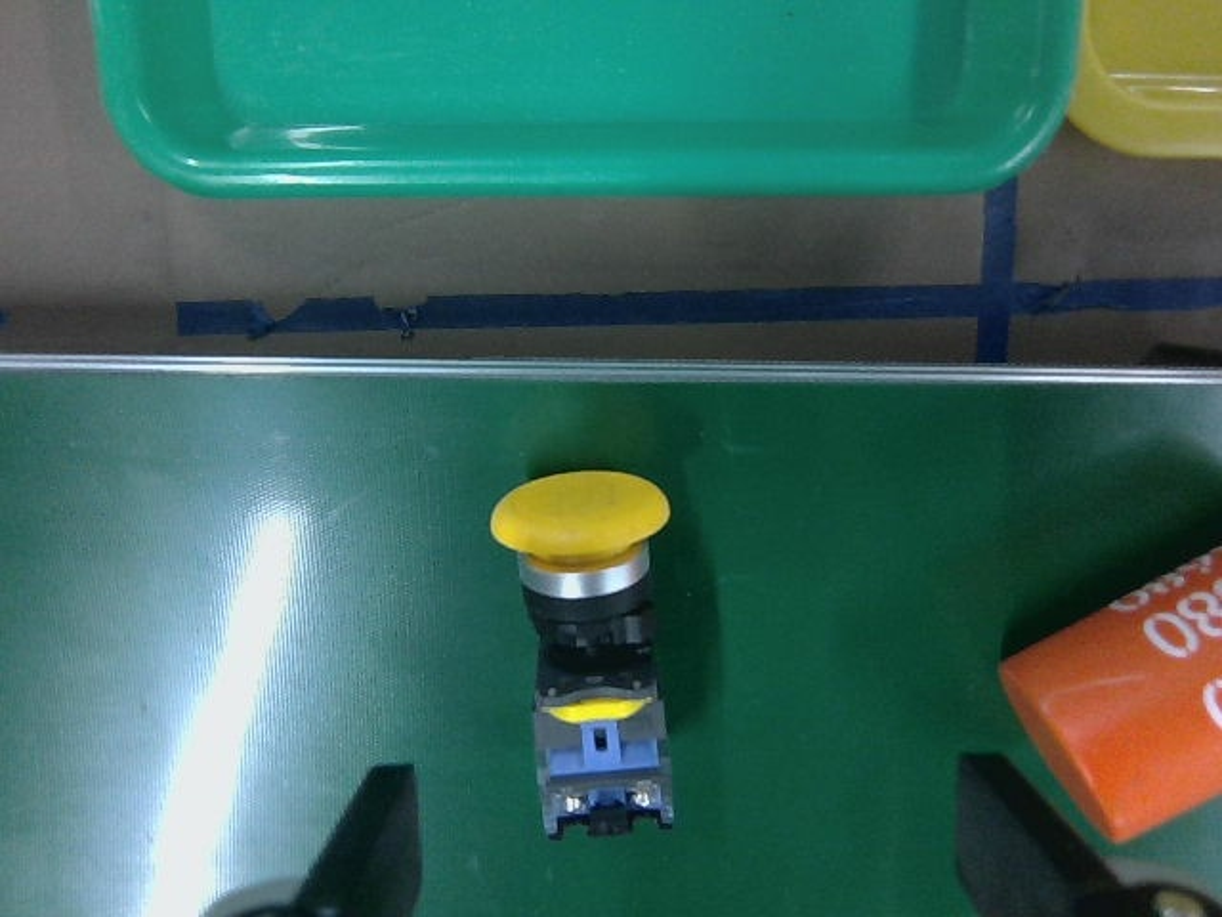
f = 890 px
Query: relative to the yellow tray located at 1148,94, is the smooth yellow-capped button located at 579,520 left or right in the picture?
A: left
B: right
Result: A: left
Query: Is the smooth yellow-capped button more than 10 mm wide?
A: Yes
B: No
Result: A: Yes
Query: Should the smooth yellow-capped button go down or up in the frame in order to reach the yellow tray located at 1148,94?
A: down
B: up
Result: B: up
